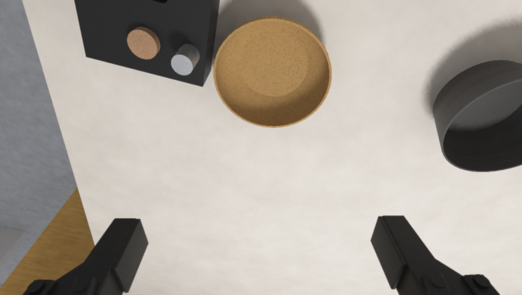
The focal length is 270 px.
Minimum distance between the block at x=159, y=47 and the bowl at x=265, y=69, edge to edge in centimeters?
Roughly 0.7 cm.
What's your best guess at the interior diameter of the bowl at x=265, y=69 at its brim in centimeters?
Roughly 9.9 cm.
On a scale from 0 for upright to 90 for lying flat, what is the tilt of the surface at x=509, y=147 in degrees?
Roughly 12°.
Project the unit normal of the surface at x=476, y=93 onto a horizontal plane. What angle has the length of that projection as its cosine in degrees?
Roughly 11°.
